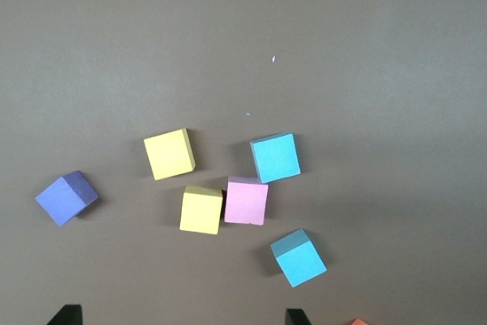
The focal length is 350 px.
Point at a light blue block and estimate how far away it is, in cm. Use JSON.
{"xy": [275, 154], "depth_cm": 50.6}
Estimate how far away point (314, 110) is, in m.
0.548
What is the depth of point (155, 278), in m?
0.624
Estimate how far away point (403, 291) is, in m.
0.609
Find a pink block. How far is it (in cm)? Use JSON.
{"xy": [245, 207], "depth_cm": 52.6}
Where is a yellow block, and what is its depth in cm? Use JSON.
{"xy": [170, 155], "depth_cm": 51.3}
